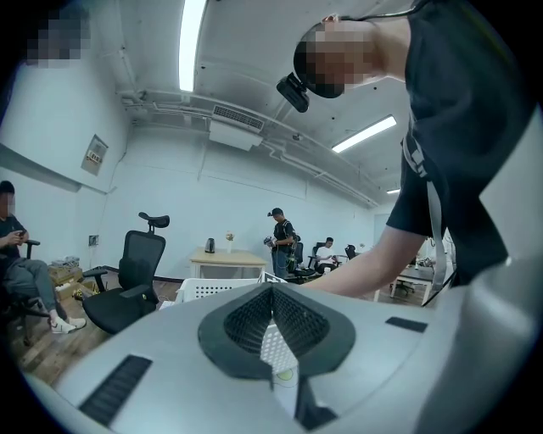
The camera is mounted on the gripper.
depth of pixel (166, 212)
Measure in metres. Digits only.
2.031

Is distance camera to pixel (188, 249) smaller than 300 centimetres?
Yes.

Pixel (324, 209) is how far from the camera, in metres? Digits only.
3.700

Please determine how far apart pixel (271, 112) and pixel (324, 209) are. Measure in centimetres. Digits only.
292.3

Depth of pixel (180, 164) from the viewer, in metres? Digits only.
2.152

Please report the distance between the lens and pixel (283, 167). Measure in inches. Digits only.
126.8

